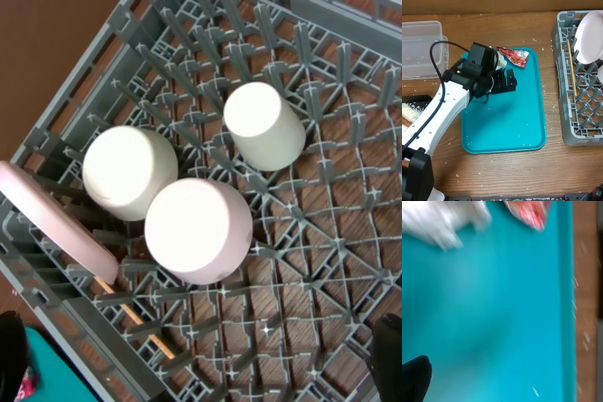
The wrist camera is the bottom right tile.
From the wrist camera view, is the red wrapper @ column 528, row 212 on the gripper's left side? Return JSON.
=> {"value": false}
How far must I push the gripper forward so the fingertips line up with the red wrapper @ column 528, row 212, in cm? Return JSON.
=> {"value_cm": 17.3}
